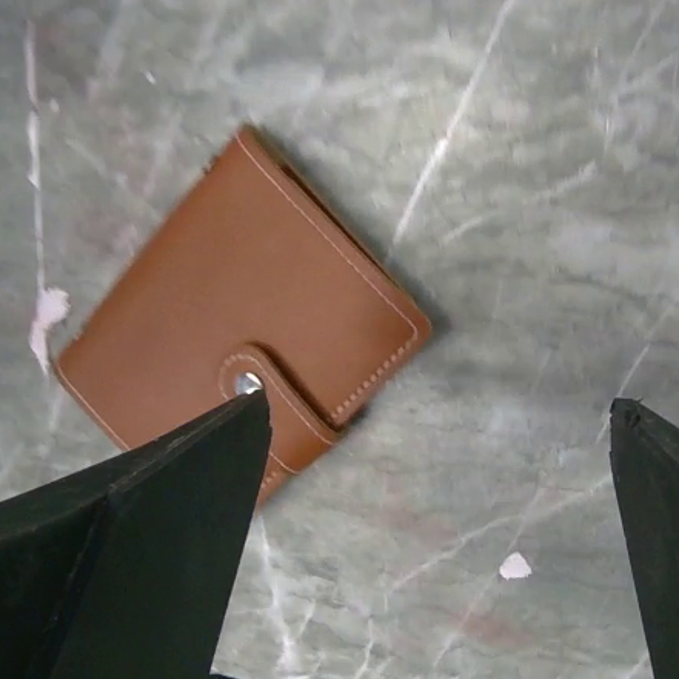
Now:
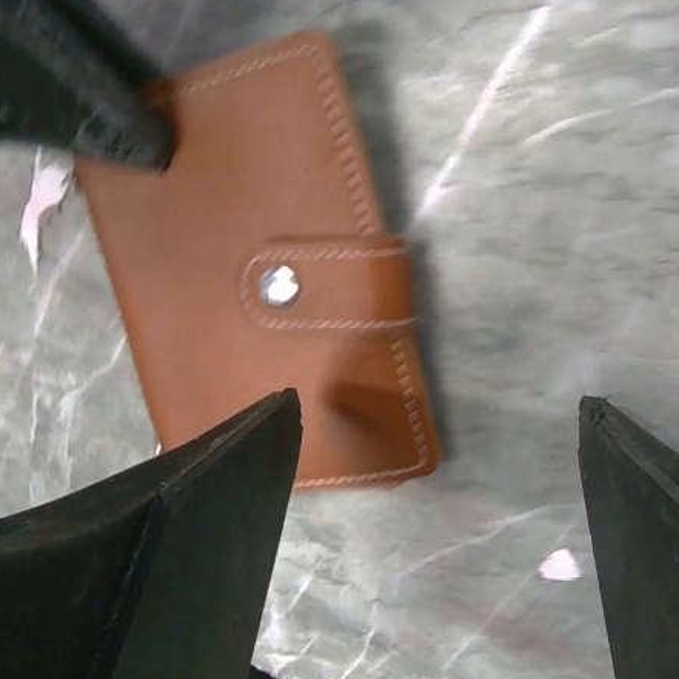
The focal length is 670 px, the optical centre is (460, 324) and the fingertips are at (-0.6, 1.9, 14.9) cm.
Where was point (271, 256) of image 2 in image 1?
[243, 358]
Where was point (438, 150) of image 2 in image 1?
[378, 250]
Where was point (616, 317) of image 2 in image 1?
[531, 366]
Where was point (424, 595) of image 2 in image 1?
[409, 606]
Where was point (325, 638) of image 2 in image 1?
[331, 655]
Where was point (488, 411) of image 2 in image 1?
[442, 449]
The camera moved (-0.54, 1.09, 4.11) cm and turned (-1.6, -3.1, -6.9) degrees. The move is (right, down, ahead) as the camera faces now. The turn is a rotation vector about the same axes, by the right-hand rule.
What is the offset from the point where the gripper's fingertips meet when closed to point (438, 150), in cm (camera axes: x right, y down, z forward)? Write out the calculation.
In image 1: (378, 250)
Lens distortion: small
Without the rotation = (378, 250) rotated by (1.6, 3.1, 6.9) degrees = (425, 224)
Disparity in y = 224 − 150 = 74 px
Pixels from centre = 224 − 324 = -100 px
Depth = (focal length × move down − pixels from centre × move ahead) / disparity = (670 × 1.09 − (-100) × 4.11) / 74 = (730.3 − (-411)) / 74 = 1141.3 / 74 = 15.4 cm
Right of the camera = (x − centre x) × depth / focal length = (438 − 460) × 15.4 / 670 = -0.5 cm
Down from the camera = (y − centre y) × depth / focal length = (150 − 324) × 15.4 / 670 = -4.0 cm
Offset = (right, down, depth) − fingertips = (-0.5, -4.0, 15.4) − (-0.6, 1.9, 14.9) = (0.1, -5.9, 0.5) cm
Between the fingers? no
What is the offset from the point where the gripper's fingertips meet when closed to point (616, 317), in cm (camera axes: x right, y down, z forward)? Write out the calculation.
In image 1: (531, 366)
Lens distortion: small
Without the rotation = (531, 366) rotated by (1.6, 3.1, 6.9) degrees = (563, 358)
Disparity in x = 563 − 616 = -53 px
Pixels from centre = 563 − 460 = 103 px
Depth = (focal length × move right − pixels from centre × move ahead) / disparity = (670 × (-0.54) − 103 × 4.11) / (-53) = (-361.8 − 423.33) / (-53) = -785.13 / (-53) = 14.8 cm
Right of the camera = (x − centre x) × depth / focal length = (616 − 460) × 14.8 / 670 = 3.4 cm
Down from the camera = (y − centre y) × depth / focal length = (317 − 324) × 14.8 / 670 = -0.2 cm
Offset = (right, down, depth) − fingertips = (3.4, -0.2, 14.8) − (-0.6, 1.9, 14.9) = (4.0, -2.1, -0.1) cm
Between the fingers? maybe
